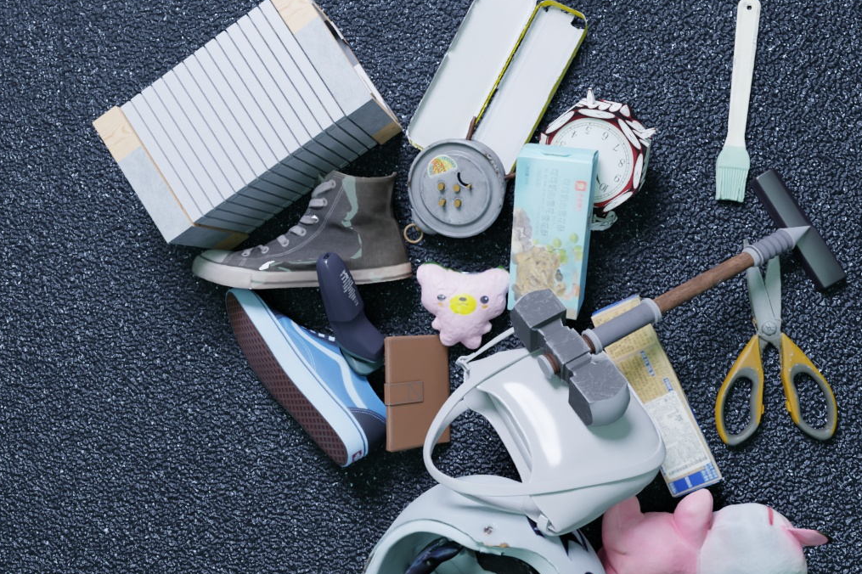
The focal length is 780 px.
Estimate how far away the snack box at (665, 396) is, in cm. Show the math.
Edges: (612, 303), (698, 489)
Actual span across the line of sight ≈ 21.4 cm
Span in pixels = √((698 − 612)² + (489 − 303)²) = 205 px
Depth = focal length × actual span ÷ span in pixels = 780 × 21.4 ÷ 205 = 81.4 cm
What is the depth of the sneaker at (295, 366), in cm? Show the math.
Edges: (232, 289), (371, 451)
Actual span across the line of sight ≈ 23.7 cm
Span in pixels = √((371 − 232)² + (451 − 289)²) = 213 px
Depth = focal length × actual span ÷ span in pixels = 780 × 23.7 ÷ 213 = 86.8 cm
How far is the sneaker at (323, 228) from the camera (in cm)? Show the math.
Edges: (192, 265), (406, 253)
Actual span across the line of sight ≈ 23.1 cm
Span in pixels = √((406 − 192)² + (265 − 253)²) = 214 px
Depth = focal length × actual span ÷ span in pixels = 780 × 23.1 ÷ 214 = 84.2 cm
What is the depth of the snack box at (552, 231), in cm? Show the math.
Edges: (584, 149), (567, 319)
Actual span across the line of sight ≈ 17.4 cm
Span in pixels = √((584 − 567)² + (319 − 149)²) = 171 px
Depth = focal length × actual span ÷ span in pixels = 780 × 17.4 ÷ 171 = 79.4 cm
